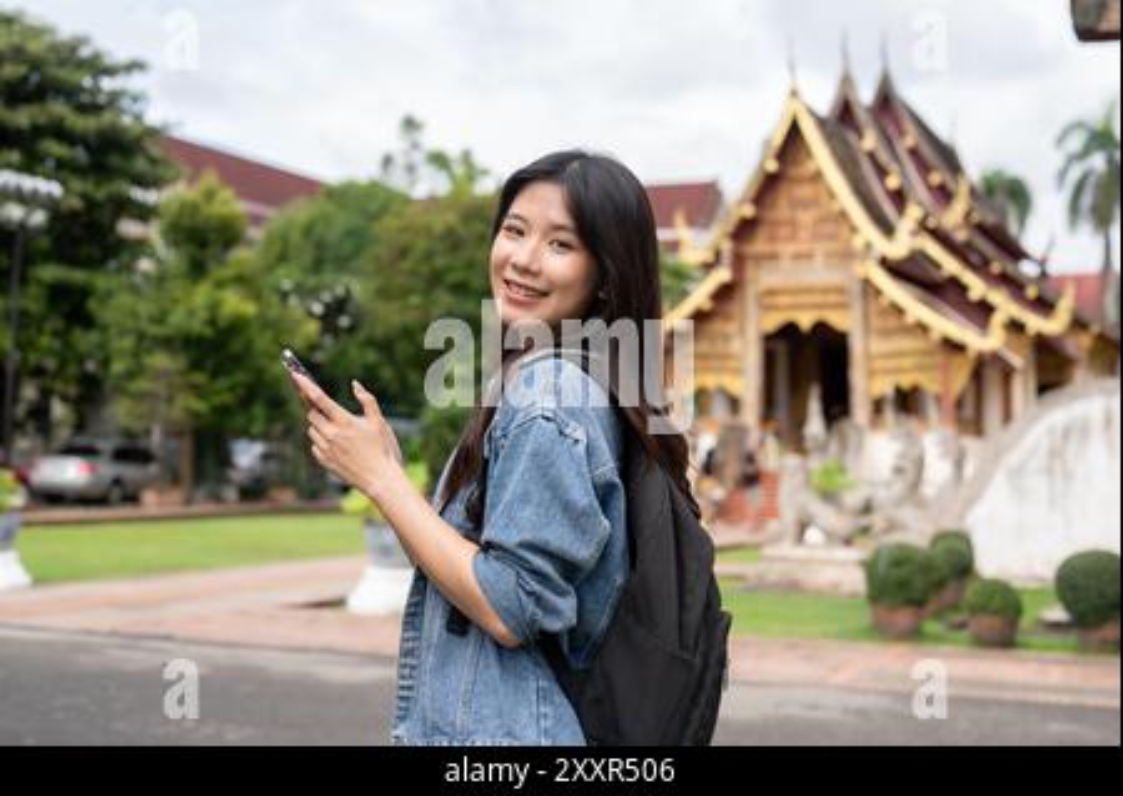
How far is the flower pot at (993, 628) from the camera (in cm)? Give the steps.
Edges: (968, 627), (1017, 633)
Actual size ≈ 36.6 cm
Size in the image = √((1017 - 968)² + (633 - 627)²) = 49 px
Focal length ≈ 1360 px
Depth = focal length · actual size / size in the image = 1360 · 36.6 / 49 = 1015.8 cm
